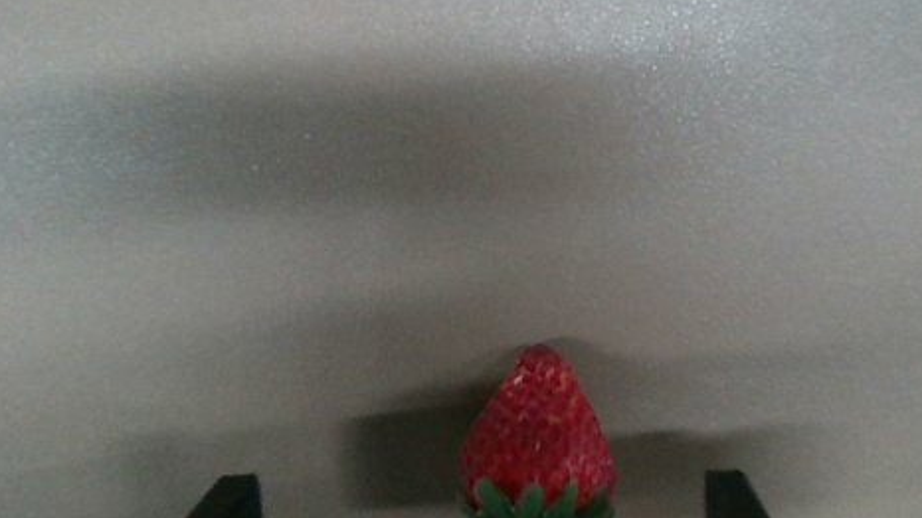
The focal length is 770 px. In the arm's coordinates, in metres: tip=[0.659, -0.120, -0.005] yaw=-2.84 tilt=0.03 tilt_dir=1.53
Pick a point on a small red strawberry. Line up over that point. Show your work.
Small red strawberry: pixel (537, 459)
Spot straight below the gripper: (484, 485)
Error right in the picture: about 0.012 m
Error up in the picture: about 0.017 m
Picture right, in the arm's axes = (cos(yaw), sin(yaw)) = (cos(-2.84), sin(-2.84)) = (-0.955, -0.297)
Picture up, in the arm's axes = (-sin(yaw), cos(yaw)) = (0.297, -0.955)
Move = error right * picture right + error up * picture up = 0.012 * (-0.955, -0.297) + 0.017 * (0.297, -0.955) = (-0.006, -0.020) m
Goal = tip + move = (0.659, -0.120) + (-0.006, -0.020) = (0.653, -0.140) m
Distance to move = sqrt((-0.006)^2 + (-0.020)^2) = 0.021 m
Already lined up (within 0.02 m)? 0.021 >= 0.02, so no
